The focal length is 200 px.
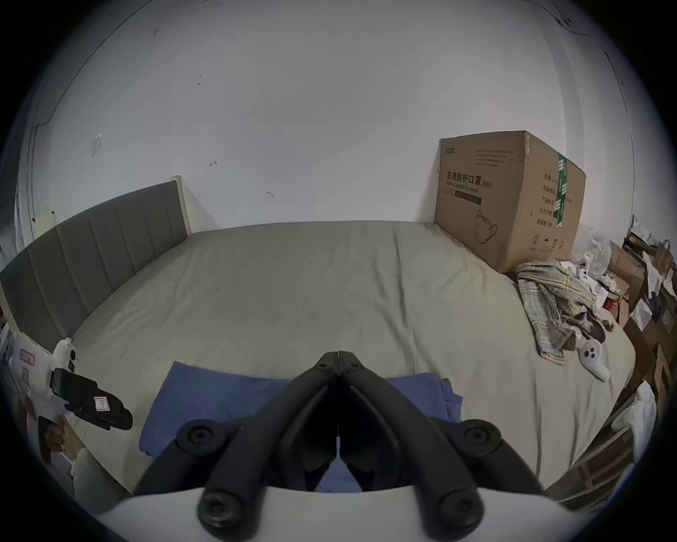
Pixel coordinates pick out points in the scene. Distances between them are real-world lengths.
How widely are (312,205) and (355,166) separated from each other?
304 mm

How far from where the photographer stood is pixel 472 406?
0.206 m

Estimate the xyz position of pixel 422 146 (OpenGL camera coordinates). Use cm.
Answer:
(44.8, 66.5, -87.8)

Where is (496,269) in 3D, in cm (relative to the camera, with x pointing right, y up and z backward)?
(56.5, 0.6, -57.1)

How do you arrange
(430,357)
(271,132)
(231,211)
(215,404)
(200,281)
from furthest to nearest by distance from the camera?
(231,211) > (271,132) > (200,281) > (430,357) > (215,404)

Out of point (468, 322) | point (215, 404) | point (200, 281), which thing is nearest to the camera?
point (215, 404)

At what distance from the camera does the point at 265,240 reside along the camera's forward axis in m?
0.812

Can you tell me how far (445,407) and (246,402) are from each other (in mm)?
273

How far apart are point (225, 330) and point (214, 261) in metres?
0.399

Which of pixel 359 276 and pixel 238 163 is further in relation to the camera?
pixel 238 163

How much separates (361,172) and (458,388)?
99.3 centimetres

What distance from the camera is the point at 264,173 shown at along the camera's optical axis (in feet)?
3.045

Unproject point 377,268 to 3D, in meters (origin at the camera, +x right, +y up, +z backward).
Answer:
(0.115, 0.008, -0.574)

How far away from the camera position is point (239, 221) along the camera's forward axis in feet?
3.418

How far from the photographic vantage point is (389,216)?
1064 millimetres

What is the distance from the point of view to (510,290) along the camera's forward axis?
0.450m

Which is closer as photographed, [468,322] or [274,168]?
[468,322]

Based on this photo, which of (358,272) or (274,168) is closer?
(358,272)

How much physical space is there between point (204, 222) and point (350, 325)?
1.138m

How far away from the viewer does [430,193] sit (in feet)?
3.292

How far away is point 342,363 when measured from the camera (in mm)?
90

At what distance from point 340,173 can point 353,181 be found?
0.082 meters

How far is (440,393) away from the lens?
8.84 inches
